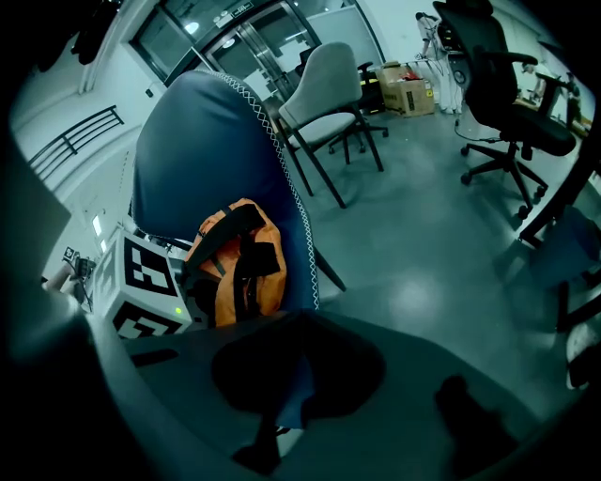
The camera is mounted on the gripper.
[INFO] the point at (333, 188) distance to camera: 76.6 cm
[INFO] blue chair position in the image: (189, 140)
